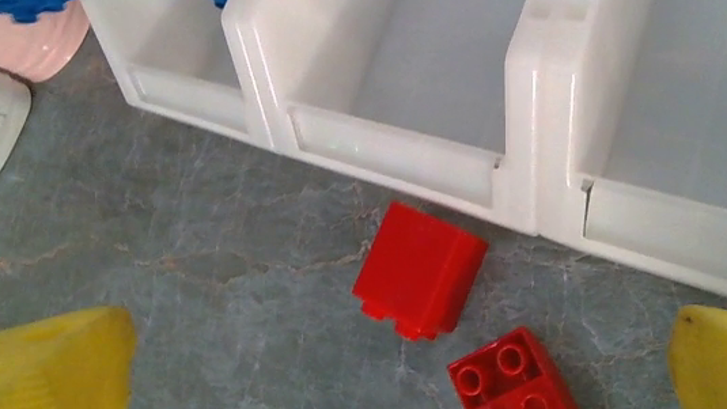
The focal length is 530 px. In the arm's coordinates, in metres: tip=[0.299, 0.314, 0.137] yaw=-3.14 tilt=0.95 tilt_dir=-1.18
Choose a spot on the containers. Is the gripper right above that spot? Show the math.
Containers: at (538, 82)
Going straight down, the gripper lands at: (549, 343)
Gap right in the picture ≈ 0.019 m, ignoring height (the point only appears left of the landing spot because of the viewpoint)
Gap up in the picture ≈ 0.065 m
Picture right, in the arm's axes = (cos(yaw), sin(yaw)) = (cos(-3.14), sin(-3.14)) = (-1.000, -0.002)
Picture up, in the arm's axes = (-sin(yaw), cos(yaw)) = (0.002, -1.000)
Move = gap right * picture right + gap up * picture up = 0.019 * (-1.000, -0.002) + 0.065 * (0.002, -1.000) = (-0.019, -0.065) m
New position = tip + move = (0.299, 0.314) + (-0.019, -0.065) = (0.280, 0.249) m
Length of the move = sqrt((-0.019)^2 + (-0.065)^2) = 0.068 m
Lined up (within 0.02 m)? 0.068 >= 0.02, so no
